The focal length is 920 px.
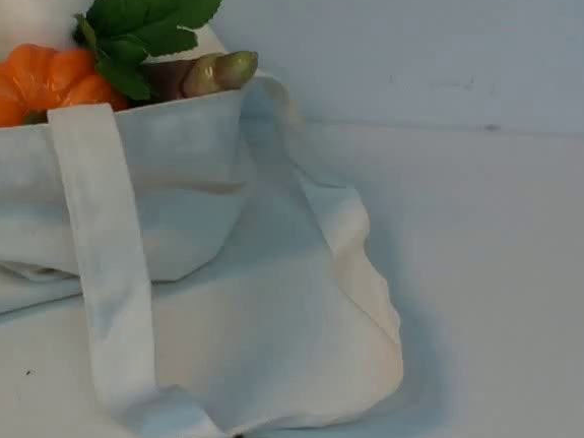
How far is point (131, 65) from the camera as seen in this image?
16.73 inches

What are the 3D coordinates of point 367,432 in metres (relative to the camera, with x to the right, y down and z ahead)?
(0.029, 0.082, 0.356)

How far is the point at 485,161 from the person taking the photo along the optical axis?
1.880 feet

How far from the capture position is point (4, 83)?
0.388 m

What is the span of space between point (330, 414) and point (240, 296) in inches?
3.53

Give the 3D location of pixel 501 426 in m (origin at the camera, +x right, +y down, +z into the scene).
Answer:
(0.081, 0.081, 0.369)

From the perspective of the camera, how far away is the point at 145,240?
1.328ft

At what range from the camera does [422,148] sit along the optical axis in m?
0.578

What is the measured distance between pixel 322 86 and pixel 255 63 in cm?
18.3

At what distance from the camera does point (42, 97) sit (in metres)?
0.388

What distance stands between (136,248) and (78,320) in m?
0.066

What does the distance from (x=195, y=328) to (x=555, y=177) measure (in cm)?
26.3

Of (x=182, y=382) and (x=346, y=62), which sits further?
(x=346, y=62)

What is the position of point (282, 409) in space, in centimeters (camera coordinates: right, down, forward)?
(-0.3, 7.5, 36.3)

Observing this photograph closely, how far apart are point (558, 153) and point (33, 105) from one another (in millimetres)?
339

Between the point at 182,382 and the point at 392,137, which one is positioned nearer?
the point at 182,382

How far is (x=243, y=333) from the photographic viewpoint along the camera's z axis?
0.402 metres

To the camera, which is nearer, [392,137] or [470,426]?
[470,426]

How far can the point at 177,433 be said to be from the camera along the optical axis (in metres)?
0.332

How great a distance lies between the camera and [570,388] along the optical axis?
1.301 feet

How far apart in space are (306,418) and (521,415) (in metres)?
0.088
